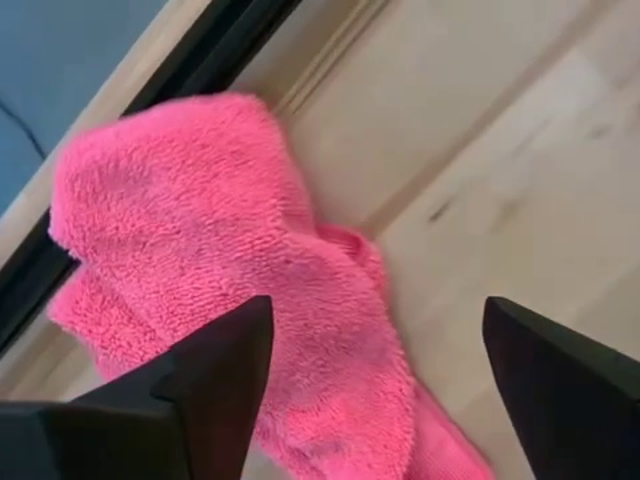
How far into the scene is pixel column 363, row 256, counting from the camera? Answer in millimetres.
~188 millimetres

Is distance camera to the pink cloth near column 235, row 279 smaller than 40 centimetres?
Yes

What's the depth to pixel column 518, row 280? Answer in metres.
~0.187 metres

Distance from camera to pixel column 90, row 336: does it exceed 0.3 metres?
No

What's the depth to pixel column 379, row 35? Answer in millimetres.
~180 millimetres

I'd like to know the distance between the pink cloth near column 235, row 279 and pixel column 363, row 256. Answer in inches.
~2.2 inches

